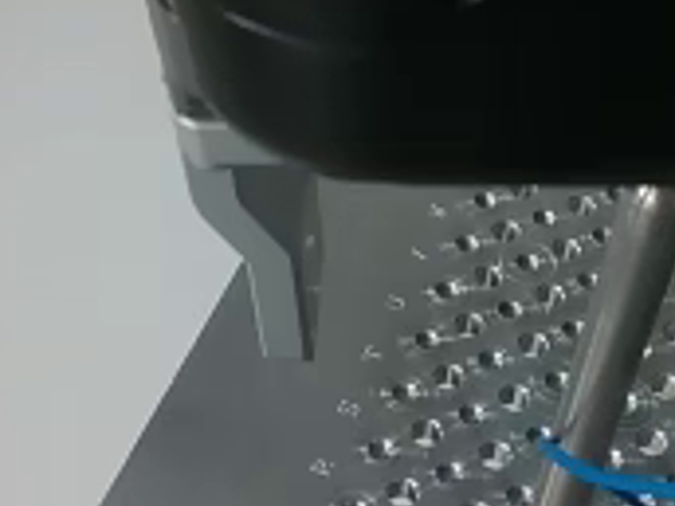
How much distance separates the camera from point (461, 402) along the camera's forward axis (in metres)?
0.335

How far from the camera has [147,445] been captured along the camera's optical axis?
1.068 feet

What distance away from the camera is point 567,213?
382 mm

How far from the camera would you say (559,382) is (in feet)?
1.125

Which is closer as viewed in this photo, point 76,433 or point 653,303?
point 653,303

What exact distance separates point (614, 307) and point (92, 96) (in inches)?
10.60

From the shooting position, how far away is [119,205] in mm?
386

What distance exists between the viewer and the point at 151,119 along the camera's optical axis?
1.358 ft

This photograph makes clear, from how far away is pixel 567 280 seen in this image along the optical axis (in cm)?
36.4

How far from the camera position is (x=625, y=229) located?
182 millimetres

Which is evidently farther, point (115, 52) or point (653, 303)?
point (115, 52)

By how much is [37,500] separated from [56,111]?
150 millimetres

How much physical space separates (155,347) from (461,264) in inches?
3.75

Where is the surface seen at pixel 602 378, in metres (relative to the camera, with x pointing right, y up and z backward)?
(0.047, -0.022, -0.209)

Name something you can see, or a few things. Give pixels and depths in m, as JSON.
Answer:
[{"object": "upright post", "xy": [590, 409], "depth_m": 0.216}]

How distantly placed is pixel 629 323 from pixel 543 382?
0.483 ft

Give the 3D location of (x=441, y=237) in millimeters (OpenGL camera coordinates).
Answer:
(33, 5, -374)

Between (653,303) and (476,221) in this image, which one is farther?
(476,221)
